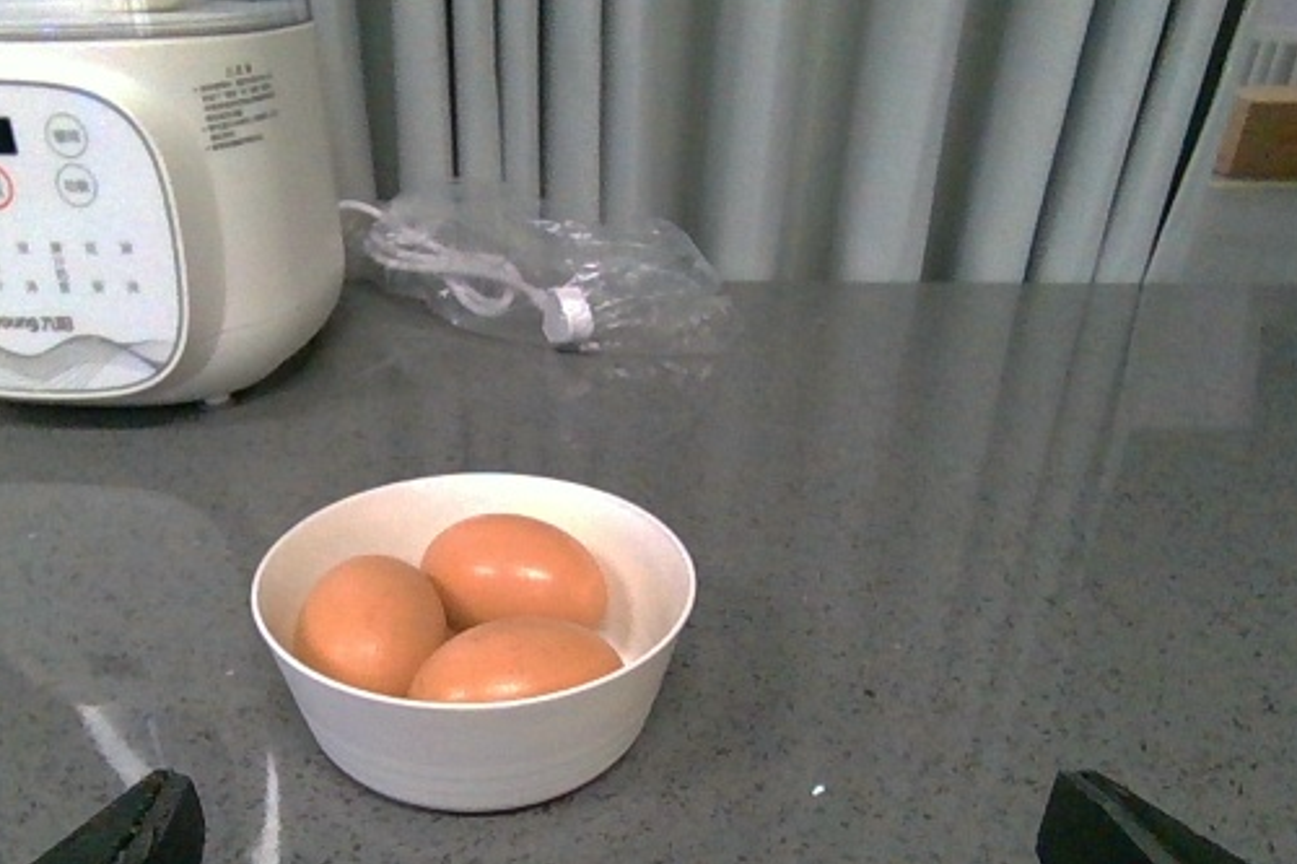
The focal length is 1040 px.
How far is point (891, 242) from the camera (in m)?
0.700
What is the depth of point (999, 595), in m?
0.352
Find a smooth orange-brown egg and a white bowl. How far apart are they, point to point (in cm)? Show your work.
Smooth orange-brown egg: pixel (496, 566), depth ≈ 29.8 cm
White bowl: pixel (444, 756), depth ≈ 24.2 cm
Difference across the image ≈ 4.6 cm
Depth difference = 29.8 - 24.2 = 5.6 cm
Straight-line distance = √(difference across the image² + depth difference²) = √(4.6² + 5.6²) = 7.2 cm
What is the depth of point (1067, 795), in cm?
9.7
